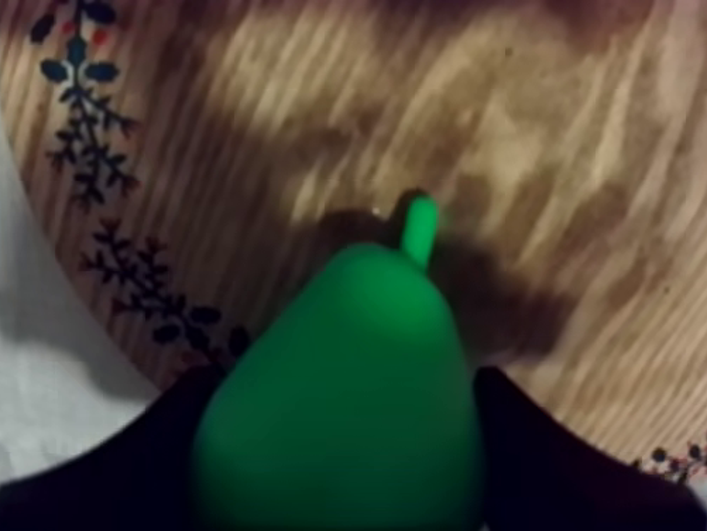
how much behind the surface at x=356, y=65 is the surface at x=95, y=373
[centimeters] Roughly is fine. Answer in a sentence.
The distance from the camera to the surface at x=95, y=373 minus the distance to the surface at x=356, y=65 comes out to 3 centimetres.

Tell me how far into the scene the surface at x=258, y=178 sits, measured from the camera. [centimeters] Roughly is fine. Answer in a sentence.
The z-distance from the camera to the surface at x=258, y=178 is 12 centimetres.

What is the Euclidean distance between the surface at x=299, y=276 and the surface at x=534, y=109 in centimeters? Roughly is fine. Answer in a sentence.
In the real scene, the surface at x=299, y=276 and the surface at x=534, y=109 are separated by 7 centimetres, point to point.

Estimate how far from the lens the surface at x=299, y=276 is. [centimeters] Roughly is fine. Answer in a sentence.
Relative to the camera, the surface at x=299, y=276 sits at a depth of 13 centimetres.

